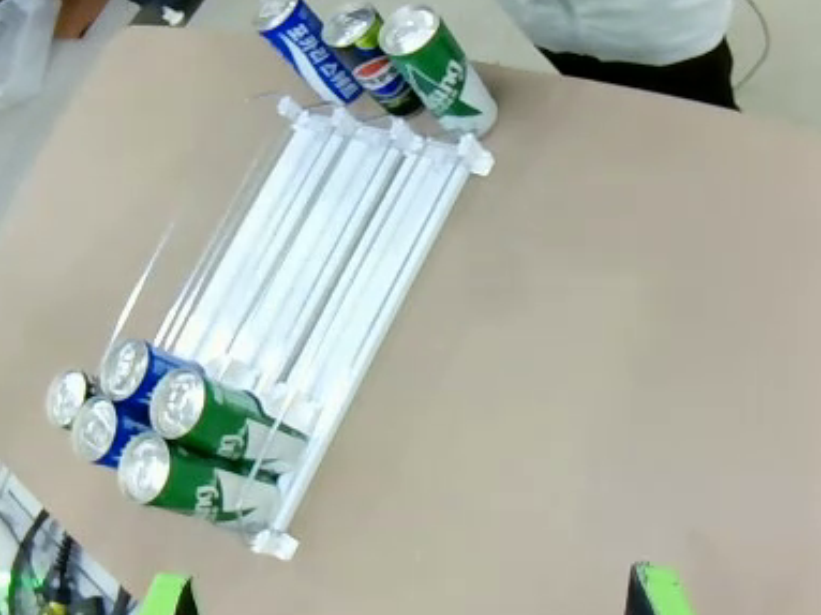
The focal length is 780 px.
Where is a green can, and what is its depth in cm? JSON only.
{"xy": [419, 41], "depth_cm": 56.5}
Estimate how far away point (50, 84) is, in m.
2.873
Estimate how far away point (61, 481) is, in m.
0.771
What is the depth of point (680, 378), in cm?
52.8
